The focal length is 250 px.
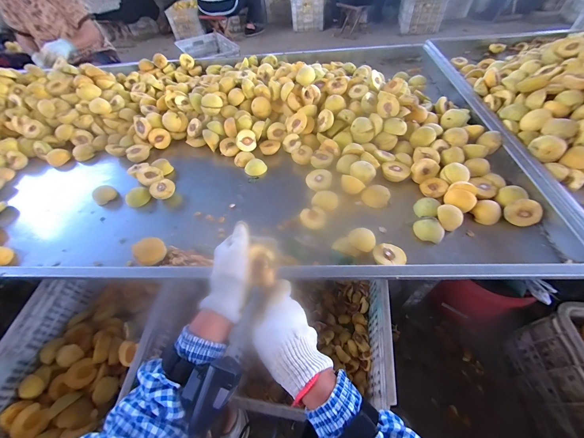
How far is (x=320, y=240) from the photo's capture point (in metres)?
0.544

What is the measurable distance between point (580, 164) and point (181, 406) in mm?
914

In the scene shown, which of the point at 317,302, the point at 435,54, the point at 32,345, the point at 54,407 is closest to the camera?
the point at 317,302

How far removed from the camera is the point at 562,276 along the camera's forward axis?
1.361 feet

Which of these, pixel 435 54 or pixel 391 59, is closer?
pixel 435 54

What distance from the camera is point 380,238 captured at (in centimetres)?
53.9

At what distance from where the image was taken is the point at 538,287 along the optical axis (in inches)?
22.52

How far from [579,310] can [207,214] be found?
0.888 meters

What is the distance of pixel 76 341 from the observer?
25.51 inches

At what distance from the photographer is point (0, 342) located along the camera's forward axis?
55.9cm

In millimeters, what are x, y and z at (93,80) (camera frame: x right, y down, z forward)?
(-766, -537, 955)

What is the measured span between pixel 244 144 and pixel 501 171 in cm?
70.4

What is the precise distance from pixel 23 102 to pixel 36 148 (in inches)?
7.10

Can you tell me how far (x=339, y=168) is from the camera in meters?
0.668

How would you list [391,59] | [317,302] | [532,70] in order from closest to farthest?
[317,302] < [532,70] < [391,59]

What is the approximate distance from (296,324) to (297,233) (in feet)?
0.891

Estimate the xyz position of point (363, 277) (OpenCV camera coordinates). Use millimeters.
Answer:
(128, 105, 445)

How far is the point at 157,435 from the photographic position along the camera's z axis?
243 mm

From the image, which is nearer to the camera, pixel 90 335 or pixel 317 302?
pixel 317 302

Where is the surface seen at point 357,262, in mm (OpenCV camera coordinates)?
(127, 85, 483)

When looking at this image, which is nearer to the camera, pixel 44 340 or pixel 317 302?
pixel 317 302

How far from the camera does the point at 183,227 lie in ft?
1.972

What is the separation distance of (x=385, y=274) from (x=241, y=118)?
0.612 metres
